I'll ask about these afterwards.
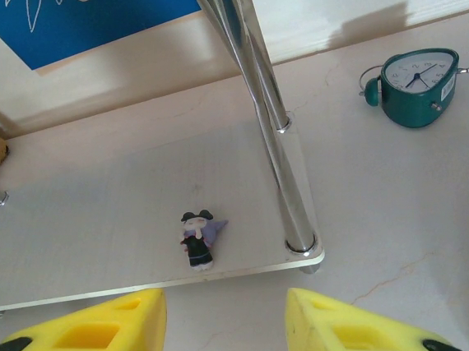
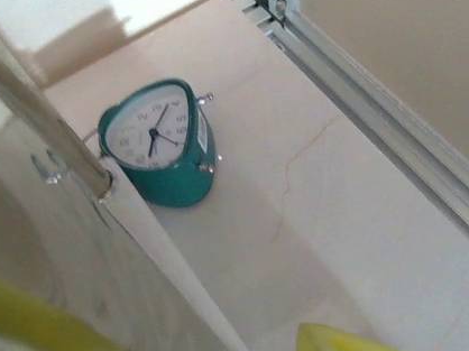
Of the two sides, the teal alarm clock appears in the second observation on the left.
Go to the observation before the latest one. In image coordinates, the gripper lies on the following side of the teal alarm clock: left.
